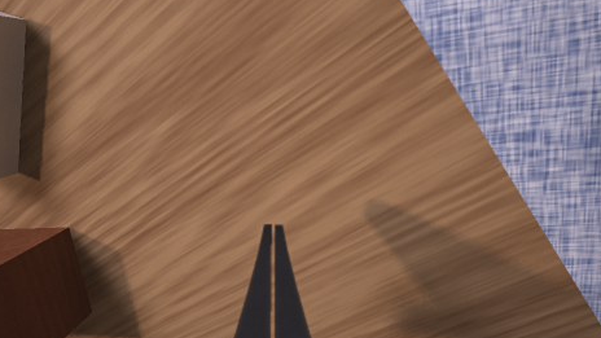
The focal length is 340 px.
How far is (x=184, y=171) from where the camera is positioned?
17.1 centimetres

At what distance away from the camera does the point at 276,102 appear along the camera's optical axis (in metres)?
0.155

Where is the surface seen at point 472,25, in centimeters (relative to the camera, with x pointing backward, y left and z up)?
(-13.6, -6.7, 5.7)

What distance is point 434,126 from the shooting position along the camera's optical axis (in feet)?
0.487

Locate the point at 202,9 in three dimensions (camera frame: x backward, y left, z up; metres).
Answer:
(-0.147, 0.045, 0.072)

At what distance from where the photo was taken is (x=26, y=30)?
0.530 feet

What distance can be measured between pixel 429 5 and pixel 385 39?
20 mm

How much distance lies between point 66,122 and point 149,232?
0.075 meters

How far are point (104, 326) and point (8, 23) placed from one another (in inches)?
7.13

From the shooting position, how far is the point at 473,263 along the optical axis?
0.163 m

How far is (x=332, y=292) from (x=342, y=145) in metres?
0.077

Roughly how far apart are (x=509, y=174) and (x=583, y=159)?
26 mm

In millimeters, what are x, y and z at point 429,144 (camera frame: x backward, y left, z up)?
(-151, -55, 11)

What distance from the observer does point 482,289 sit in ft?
0.544

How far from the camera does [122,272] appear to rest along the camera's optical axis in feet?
0.638

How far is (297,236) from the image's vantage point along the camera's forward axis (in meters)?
0.172

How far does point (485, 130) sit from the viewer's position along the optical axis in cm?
14.7
